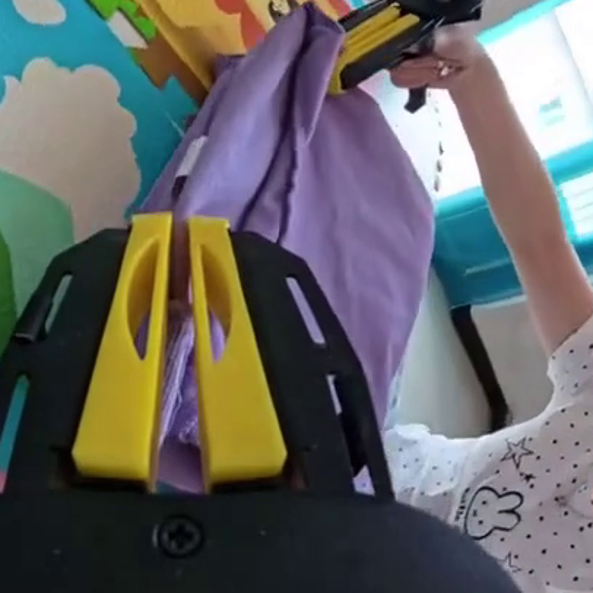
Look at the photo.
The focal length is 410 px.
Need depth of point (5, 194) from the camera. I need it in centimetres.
Roughly 21.5cm.

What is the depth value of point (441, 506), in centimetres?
Roughly 70.1cm.

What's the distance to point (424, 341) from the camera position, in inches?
Roughly 106.5in.

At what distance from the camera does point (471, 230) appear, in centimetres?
Roughly 264.0cm.

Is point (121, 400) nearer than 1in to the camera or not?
No.

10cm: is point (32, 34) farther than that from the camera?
Yes.

